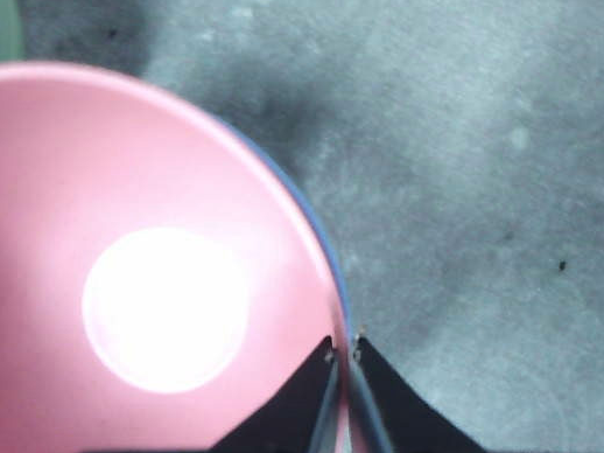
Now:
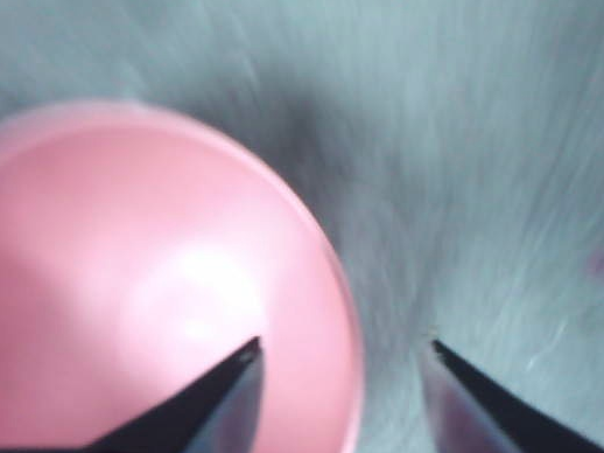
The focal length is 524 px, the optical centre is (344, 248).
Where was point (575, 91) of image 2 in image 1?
out of view
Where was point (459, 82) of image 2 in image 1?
out of view
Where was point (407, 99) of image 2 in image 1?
out of view
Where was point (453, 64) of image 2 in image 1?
out of view
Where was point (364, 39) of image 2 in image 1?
out of view
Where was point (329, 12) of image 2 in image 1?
out of view
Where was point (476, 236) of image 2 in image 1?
out of view
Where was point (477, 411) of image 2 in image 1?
on the gripper
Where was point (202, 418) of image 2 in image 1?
on the gripper
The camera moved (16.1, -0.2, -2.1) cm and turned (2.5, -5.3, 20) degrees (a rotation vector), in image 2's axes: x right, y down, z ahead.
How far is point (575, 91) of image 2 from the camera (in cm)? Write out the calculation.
In image 1: out of view, so can't triangulate
Depth ≈ 20.3 cm
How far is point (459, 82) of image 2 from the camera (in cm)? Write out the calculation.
In image 1: out of view, so can't triangulate
Depth ≈ 21.0 cm
